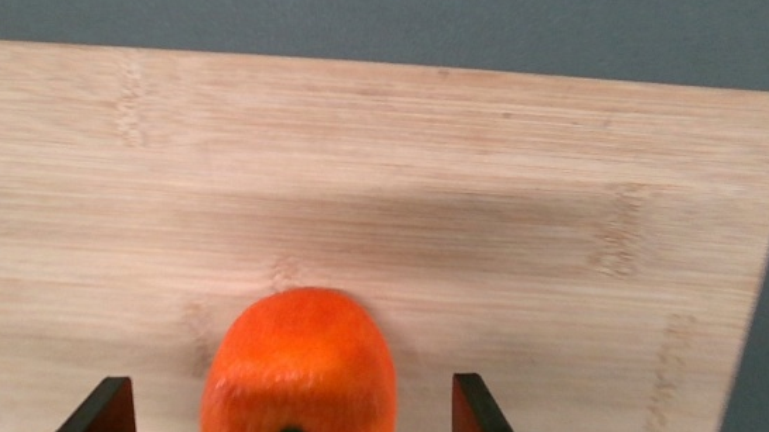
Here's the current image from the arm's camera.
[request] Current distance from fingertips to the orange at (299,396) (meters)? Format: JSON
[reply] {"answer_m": 0.004}
